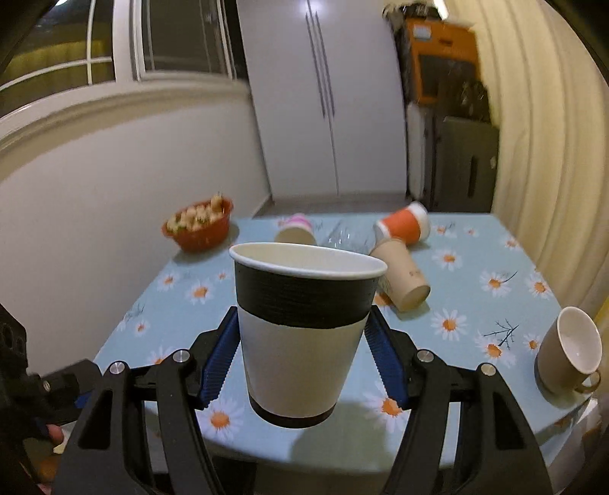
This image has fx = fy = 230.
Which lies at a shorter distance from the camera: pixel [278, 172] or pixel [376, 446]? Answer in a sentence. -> In the depth comparison of pixel [278, 172] and pixel [376, 446], the closer one is pixel [376, 446].
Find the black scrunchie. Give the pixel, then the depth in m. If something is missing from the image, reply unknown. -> unknown
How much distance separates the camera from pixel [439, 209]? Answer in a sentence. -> From the viewpoint of this photo, pixel [439, 209] is 1.063 metres away.
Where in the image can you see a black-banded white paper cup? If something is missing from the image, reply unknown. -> [304, 327]
